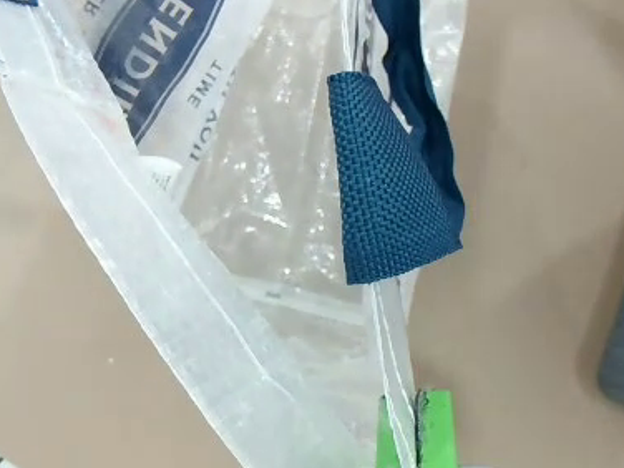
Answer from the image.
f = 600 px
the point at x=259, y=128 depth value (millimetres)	407
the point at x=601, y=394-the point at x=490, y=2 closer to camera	point at x=601, y=394
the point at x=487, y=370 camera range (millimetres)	379
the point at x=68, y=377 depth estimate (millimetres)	423
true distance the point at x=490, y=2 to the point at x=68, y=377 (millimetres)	426
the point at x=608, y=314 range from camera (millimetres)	374
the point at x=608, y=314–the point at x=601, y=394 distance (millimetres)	55
